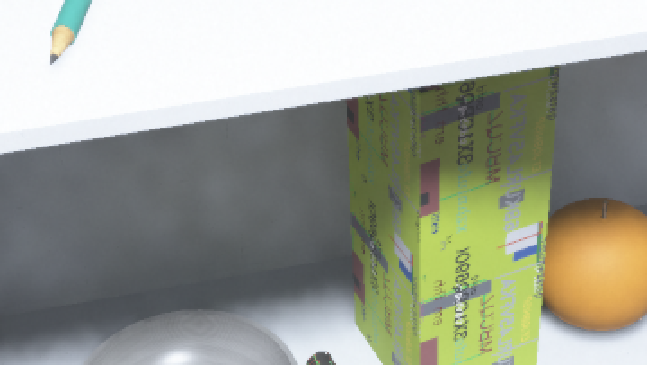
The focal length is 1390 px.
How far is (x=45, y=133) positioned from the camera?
0.477 metres

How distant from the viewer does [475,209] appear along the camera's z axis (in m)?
0.625

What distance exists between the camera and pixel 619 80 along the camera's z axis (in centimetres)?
75.4

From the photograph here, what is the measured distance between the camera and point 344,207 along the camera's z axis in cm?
77.1

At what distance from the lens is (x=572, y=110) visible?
29.96 inches

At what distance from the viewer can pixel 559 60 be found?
1.650 ft
